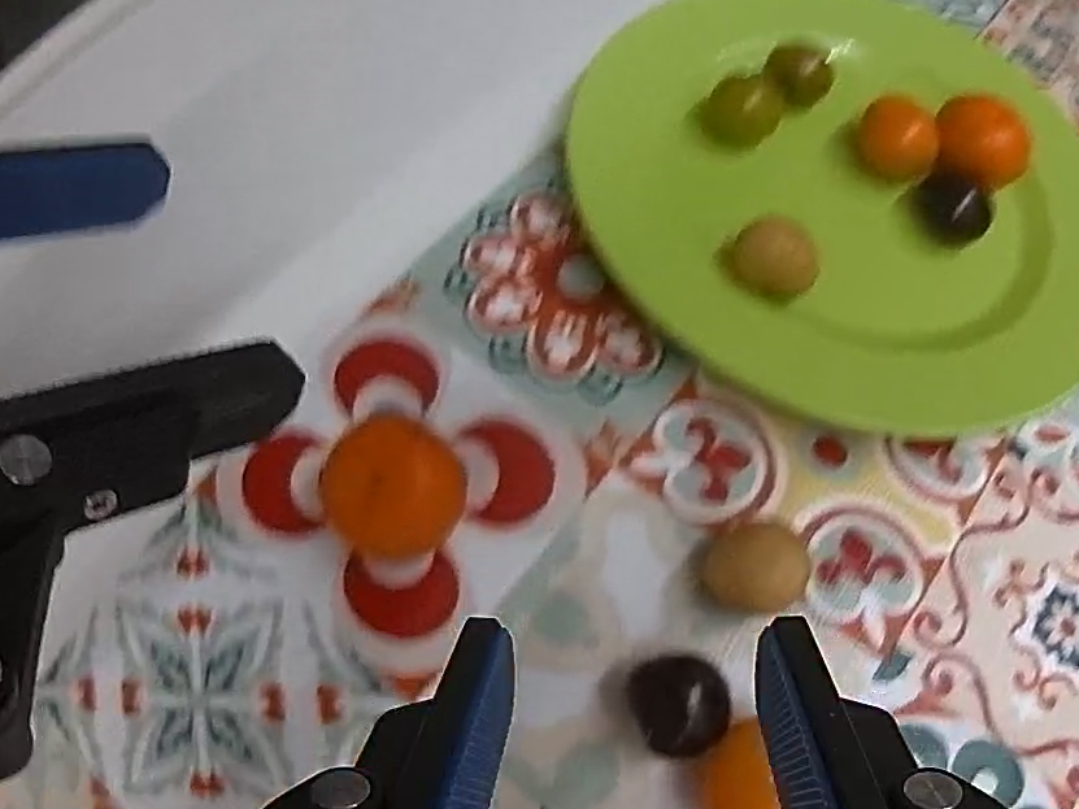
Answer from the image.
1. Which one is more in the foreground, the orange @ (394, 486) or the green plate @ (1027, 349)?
the orange
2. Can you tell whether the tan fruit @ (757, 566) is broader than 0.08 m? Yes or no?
no
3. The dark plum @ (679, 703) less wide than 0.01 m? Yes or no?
no
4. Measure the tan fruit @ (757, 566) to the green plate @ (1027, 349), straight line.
~0.13 m
